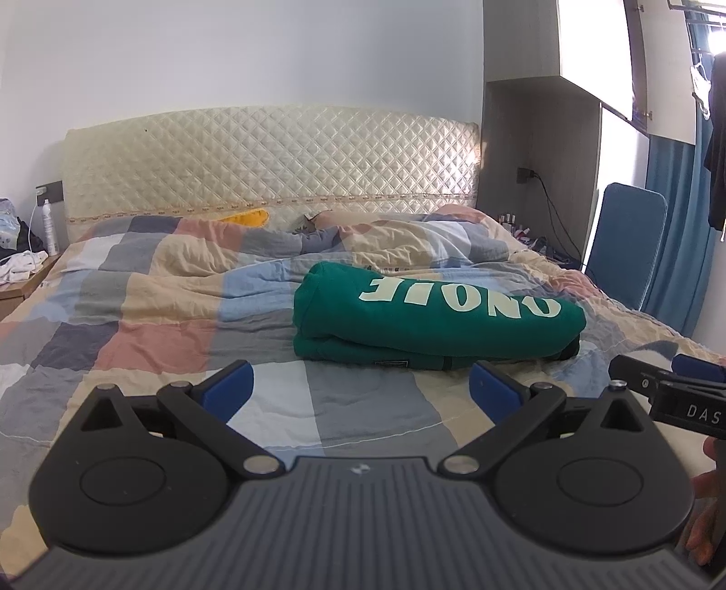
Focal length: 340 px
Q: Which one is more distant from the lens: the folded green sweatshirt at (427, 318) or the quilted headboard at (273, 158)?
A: The quilted headboard
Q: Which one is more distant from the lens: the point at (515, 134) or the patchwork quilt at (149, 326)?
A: The point at (515, 134)
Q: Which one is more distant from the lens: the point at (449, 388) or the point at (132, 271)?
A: The point at (132, 271)
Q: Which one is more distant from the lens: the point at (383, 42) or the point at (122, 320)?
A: The point at (383, 42)
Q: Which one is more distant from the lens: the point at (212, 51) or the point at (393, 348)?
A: The point at (212, 51)
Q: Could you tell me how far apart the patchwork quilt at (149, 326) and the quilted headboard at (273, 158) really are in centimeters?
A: About 76.5 centimeters
